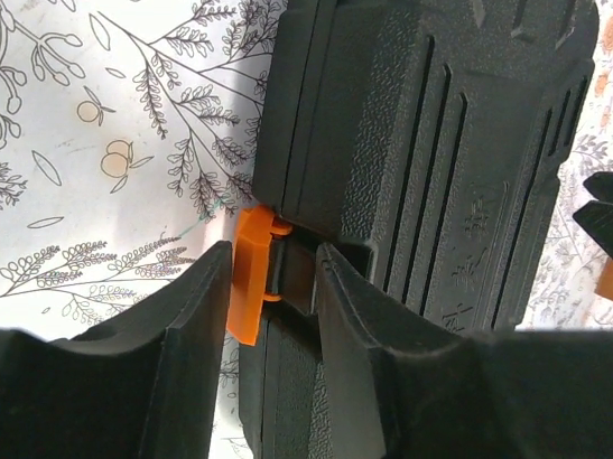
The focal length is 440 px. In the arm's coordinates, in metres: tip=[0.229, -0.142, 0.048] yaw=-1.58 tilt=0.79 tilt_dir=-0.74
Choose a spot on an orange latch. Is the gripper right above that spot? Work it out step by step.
Orange latch: at (260, 226)
Going straight down, the gripper lands at: (250, 236)
Offset right in the picture ≈ 0.006 m
Offset up in the picture ≈ 0.002 m
Picture right, in the arm's axes = (cos(yaw), sin(yaw)) = (cos(-1.58), sin(-1.58)) = (-0.009, -1.000)
Picture up, in the arm's axes = (-sin(yaw), cos(yaw)) = (1.000, -0.009)
Move = offset right × picture right + offset up × picture up = 0.006 × (-0.009, -1.000) + 0.002 × (1.000, -0.009) = (0.002, -0.006) m
New position = tip + move = (0.229, -0.142) + (0.002, -0.006) = (0.231, -0.148) m
Distance to move = √(0.002² + (-0.006)²) = 0.006 m
Lined up (within 0.02 m)? 0.006 < 0.02, so yes
